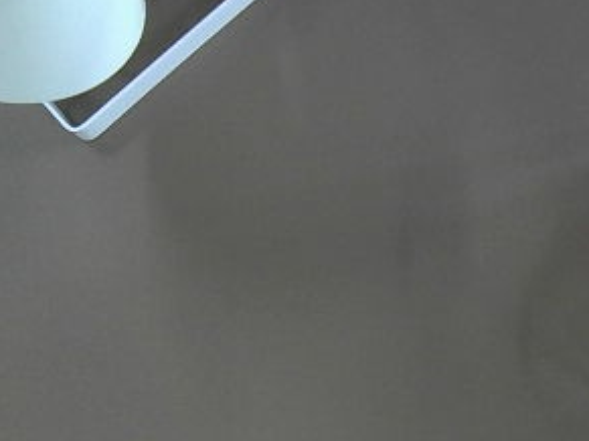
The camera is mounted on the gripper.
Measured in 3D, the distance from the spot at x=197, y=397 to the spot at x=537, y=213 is 14.7cm.
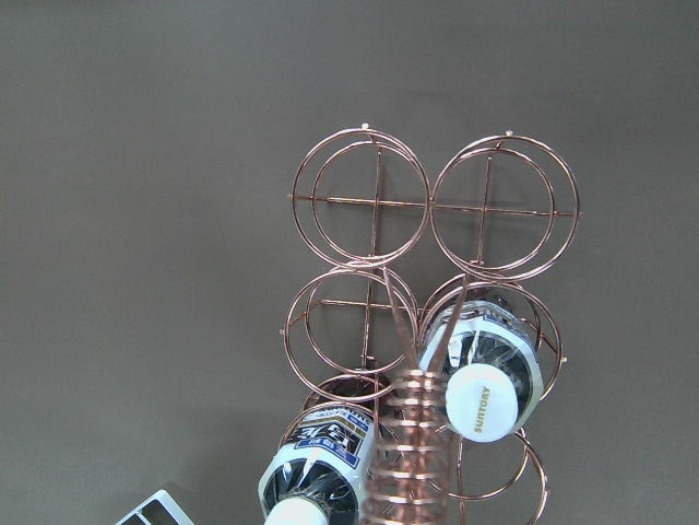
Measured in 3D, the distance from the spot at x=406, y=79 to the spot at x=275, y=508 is 32.3cm.
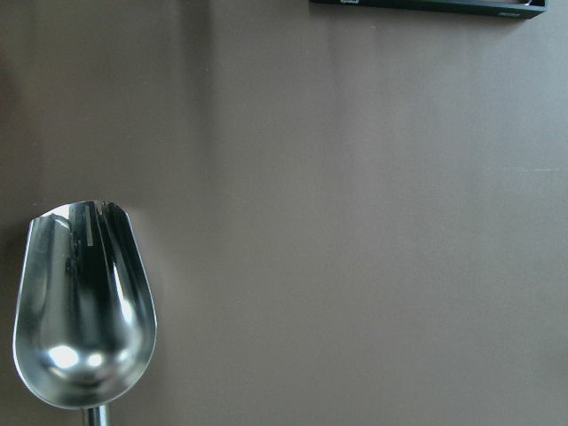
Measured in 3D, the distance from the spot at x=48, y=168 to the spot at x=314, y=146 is 21.4cm.
